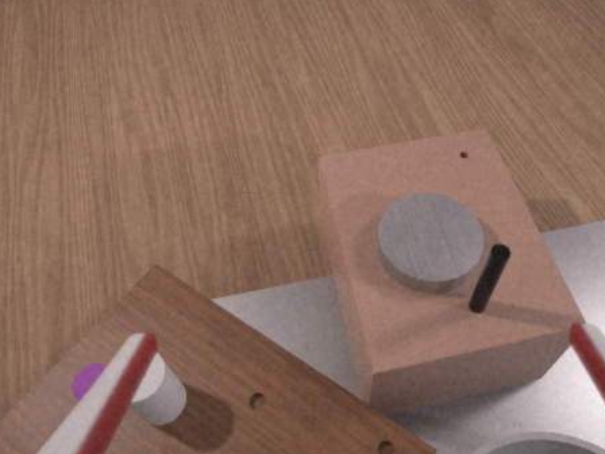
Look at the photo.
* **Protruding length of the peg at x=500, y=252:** 4.9cm
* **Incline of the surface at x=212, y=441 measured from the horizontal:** 0 deg
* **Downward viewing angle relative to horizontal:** 56 deg
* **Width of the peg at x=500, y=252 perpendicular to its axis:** 0.8cm
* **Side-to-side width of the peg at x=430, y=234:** 5.2cm
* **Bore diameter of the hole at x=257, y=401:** 0.8cm
